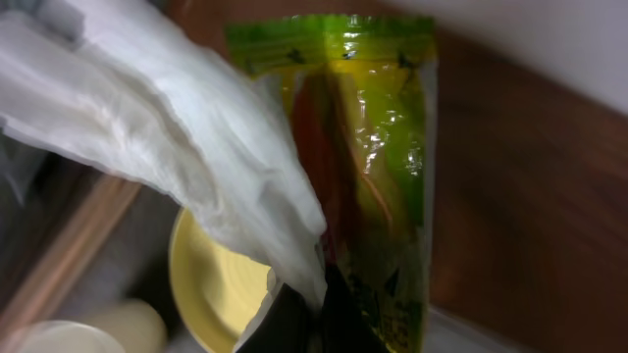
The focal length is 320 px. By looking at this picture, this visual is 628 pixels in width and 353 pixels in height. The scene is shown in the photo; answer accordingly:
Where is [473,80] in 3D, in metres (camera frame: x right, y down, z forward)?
(0.163, -0.095, 0.319)

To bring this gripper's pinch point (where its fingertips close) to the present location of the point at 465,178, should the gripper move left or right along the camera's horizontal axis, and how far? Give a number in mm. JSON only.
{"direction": "right", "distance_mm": 149}

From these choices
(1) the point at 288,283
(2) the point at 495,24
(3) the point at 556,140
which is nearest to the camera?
(1) the point at 288,283

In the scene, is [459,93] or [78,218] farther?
[459,93]

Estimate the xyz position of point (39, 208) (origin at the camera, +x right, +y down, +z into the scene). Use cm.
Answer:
(-23.3, 2.9, 27.0)

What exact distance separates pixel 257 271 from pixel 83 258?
0.150m

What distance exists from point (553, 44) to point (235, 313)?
1.222 ft

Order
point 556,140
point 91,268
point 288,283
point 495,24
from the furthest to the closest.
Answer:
point 556,140 > point 495,24 > point 91,268 > point 288,283

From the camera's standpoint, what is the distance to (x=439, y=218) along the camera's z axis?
11.79 inches

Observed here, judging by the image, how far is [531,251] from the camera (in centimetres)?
30.0

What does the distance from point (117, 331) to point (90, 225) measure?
0.366ft

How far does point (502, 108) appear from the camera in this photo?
0.317 m

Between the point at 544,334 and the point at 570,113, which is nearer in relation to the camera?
the point at 544,334

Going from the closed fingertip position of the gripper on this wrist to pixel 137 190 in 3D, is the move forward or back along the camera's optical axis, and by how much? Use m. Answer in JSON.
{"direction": "forward", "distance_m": 0.187}

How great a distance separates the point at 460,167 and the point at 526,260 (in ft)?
0.351

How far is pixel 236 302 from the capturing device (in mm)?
274

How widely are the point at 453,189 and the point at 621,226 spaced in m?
0.171

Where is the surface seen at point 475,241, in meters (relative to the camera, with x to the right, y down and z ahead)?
(0.155, 0.063, 0.299)

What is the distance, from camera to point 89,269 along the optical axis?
0.894 feet

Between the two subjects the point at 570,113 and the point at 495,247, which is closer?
the point at 495,247

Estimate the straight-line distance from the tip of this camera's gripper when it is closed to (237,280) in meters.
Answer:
0.200

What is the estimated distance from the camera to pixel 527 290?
29.6 cm

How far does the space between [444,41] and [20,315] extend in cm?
45.8

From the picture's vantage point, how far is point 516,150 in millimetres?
312

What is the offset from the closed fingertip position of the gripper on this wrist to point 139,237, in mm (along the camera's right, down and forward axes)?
(-150, 20, 183)

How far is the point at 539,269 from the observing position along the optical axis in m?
0.299

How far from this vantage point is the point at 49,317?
10.46 inches
